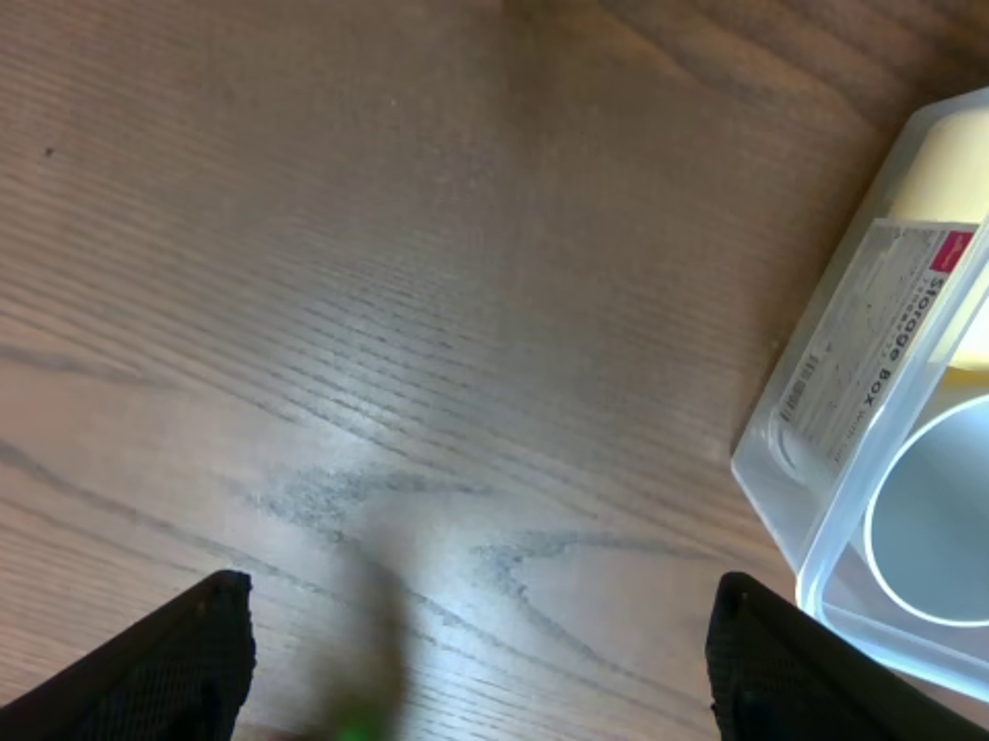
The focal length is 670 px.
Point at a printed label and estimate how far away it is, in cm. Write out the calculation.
Position in the image: (907, 258)
Edges: (806, 444), (925, 223)
Size in the image = sqrt((925 - 806)^2 + (444 - 223)^2) = 251 px
Actual size ≈ 7.9 cm
Depth = focal length * actual size / size in the image = 670 * 7.9 / 251 = 21.1 cm
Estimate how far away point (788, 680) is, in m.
0.07
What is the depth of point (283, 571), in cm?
30.6
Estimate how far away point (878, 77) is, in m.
0.24
